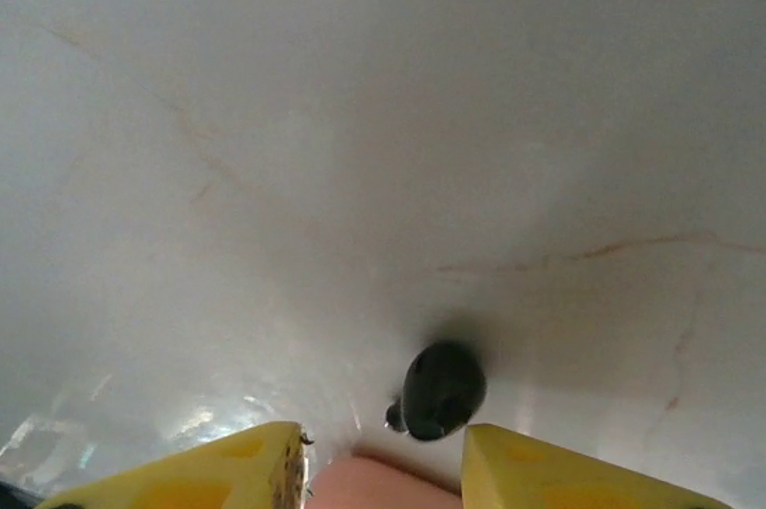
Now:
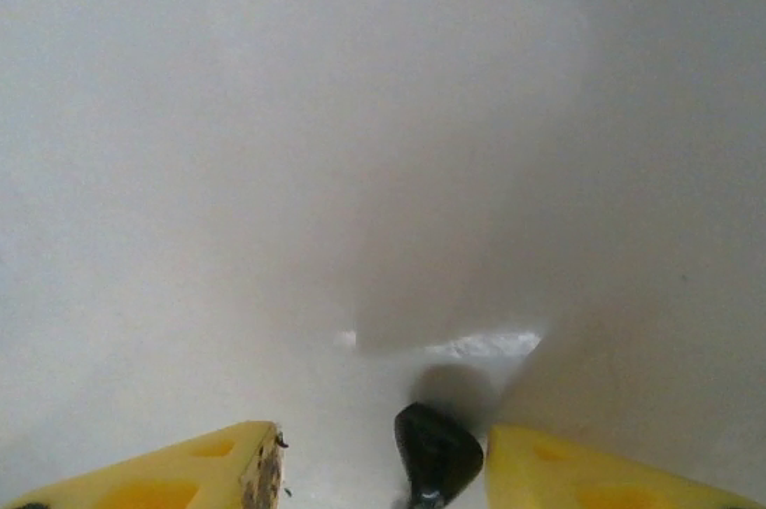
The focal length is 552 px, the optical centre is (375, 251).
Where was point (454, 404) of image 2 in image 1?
moved
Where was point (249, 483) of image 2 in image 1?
on the gripper
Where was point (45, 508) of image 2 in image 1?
on the gripper
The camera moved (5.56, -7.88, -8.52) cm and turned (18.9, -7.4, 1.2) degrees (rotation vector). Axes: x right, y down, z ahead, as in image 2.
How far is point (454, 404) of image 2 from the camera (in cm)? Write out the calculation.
In image 1: it moved, so can't triangulate
Estimated depth: about 9.6 cm
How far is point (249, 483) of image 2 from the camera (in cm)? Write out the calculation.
In image 1: it moves with the camera, so can't triangulate
Estimated depth: about 7.6 cm
